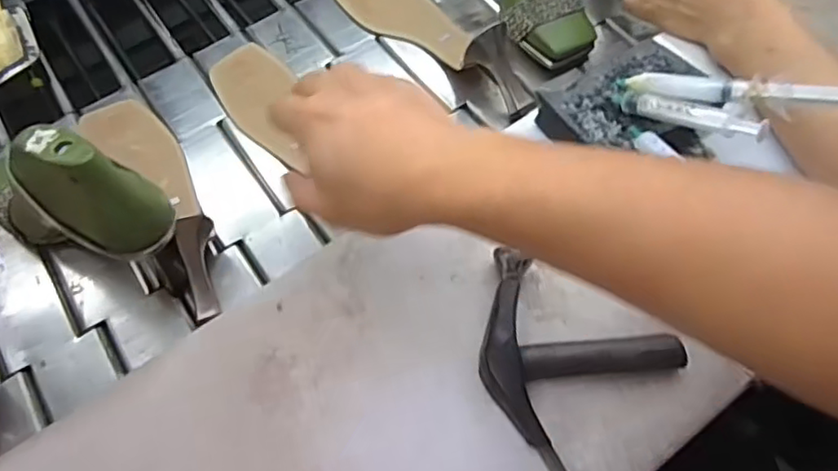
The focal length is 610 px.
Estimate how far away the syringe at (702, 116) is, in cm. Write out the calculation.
Opposite edges: (618, 101), (766, 132)
Real size ≈ 11.0 cm
Apparent size = √((766 − 618)² + (132 − 101)²) = 151 px
Depth = focal length × real size ÷ apparent size = 610 × 11.0 ÷ 151 = 44.4 cm
